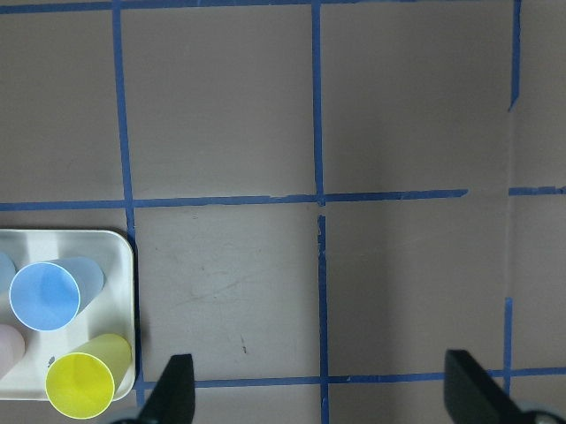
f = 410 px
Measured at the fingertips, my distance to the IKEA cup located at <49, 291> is 437mm.
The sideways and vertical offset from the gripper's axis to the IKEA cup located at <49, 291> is 293mm left and 71mm down.
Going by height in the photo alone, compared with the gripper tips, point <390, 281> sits higher.
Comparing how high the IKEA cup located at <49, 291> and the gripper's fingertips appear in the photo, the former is higher.
